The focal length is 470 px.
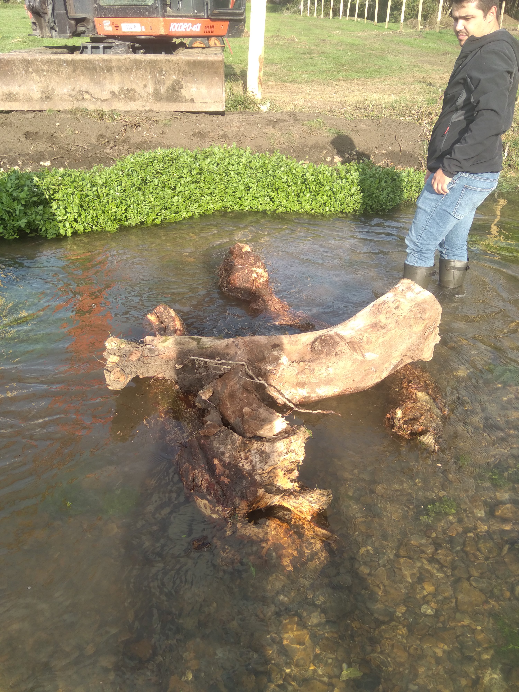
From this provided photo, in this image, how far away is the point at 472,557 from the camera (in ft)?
9.42

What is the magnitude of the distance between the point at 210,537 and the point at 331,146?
923cm

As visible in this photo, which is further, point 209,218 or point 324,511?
point 209,218

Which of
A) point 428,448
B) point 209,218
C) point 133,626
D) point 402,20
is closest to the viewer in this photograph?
point 133,626

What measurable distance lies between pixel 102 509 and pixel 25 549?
0.49m

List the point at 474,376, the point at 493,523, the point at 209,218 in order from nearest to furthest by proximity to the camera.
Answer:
the point at 493,523, the point at 474,376, the point at 209,218

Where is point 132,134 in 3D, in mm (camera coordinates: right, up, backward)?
(-2638, 4400, -9828)

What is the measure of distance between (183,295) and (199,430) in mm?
2777

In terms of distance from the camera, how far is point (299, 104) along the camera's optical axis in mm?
13219

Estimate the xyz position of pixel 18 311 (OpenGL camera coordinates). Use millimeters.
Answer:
(-2775, 398, -5445)

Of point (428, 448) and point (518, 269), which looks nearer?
point (428, 448)

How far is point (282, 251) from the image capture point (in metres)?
7.21

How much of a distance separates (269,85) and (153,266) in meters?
12.8

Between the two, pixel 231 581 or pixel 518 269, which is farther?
pixel 518 269

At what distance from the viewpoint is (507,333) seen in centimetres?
514

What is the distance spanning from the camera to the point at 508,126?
4.10m

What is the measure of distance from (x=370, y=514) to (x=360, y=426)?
894 millimetres

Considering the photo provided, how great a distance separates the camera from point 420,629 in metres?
2.50

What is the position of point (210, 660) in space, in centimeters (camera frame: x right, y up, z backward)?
(-25, -158, -238)

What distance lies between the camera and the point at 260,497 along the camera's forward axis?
304 cm

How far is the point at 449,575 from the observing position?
9.09 ft

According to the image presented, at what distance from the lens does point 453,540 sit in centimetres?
298

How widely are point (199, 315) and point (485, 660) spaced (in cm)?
408
